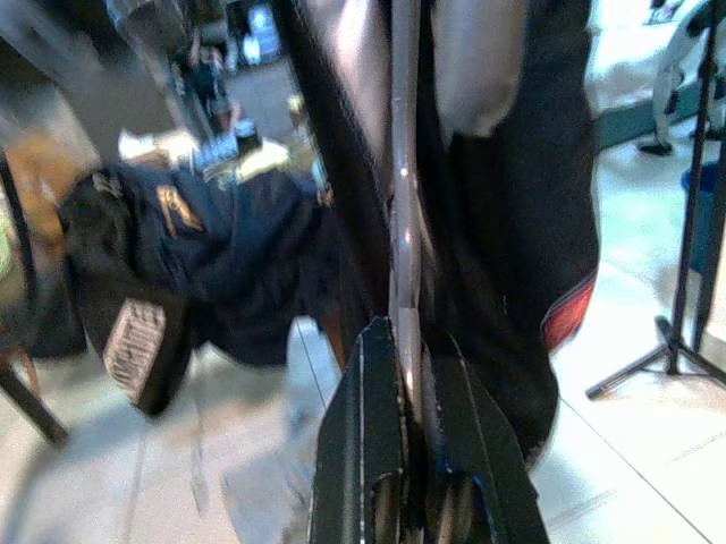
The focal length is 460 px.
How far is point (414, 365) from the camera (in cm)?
7.9
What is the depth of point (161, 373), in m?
0.632
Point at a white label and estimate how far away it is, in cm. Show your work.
Pixel: (137, 333)
Endpoints: (118, 383), (149, 303)
Size in pixels = sqrt((149 - 118)^2 + (383 - 303)^2) = 86 px
Real size ≈ 12.0 cm
Depth = focal length * real size / size in pixels = 460 * 12.0 / 86 = 64.2 cm
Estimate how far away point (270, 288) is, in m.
0.703
